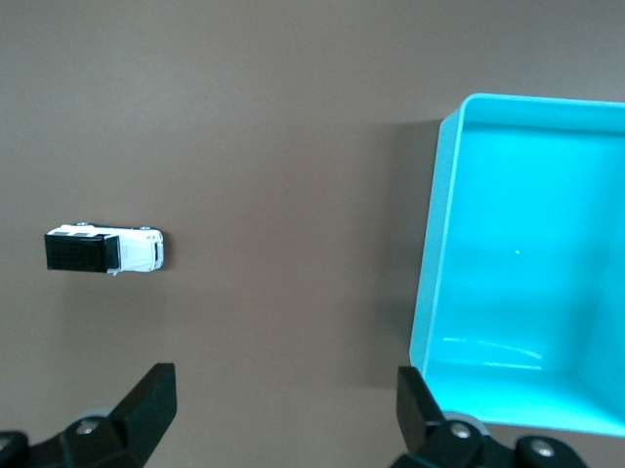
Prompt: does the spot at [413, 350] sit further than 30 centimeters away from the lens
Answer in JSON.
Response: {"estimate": true}

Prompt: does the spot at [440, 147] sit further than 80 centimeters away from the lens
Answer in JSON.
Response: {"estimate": false}

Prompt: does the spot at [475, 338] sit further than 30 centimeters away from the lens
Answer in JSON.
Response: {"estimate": true}

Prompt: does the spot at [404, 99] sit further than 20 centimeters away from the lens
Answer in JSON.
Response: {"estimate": true}

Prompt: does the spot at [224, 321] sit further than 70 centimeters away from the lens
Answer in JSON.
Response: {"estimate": false}

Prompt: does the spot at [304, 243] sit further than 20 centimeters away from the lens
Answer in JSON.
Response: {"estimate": true}

